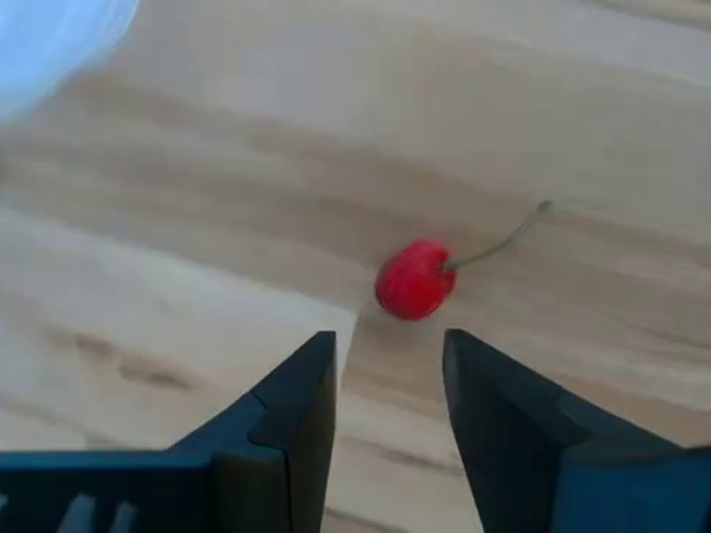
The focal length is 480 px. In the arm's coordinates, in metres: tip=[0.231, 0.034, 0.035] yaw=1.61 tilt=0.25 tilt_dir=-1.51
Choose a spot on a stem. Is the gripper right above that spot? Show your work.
Stem: at (504, 243)
Spot straight below the gripper: (415, 283)
Gap right in the image: about 0.025 m
Gap up in the image: about 0.012 m
Image right, in the arm's axes = (cos(yaw), sin(yaw)) = (cos(1.61), sin(1.61)) = (-0.039, 0.999)
Image up, in the arm's axes = (-sin(yaw), cos(yaw)) = (-0.999, -0.039)
Move = gap right * image right + gap up * image up = 0.025 * (-0.039, 0.999) + 0.012 * (-0.999, -0.039) = (-0.013, 0.025) m
Target = tip + move = (0.231, 0.034) + (-0.013, 0.025) = (0.218, 0.059) m
Distance to move = sqrt((-0.013)^2 + 0.025^2) = 0.028 m
Lined up (within 0.02 m)? 0.028 >= 0.02, so no
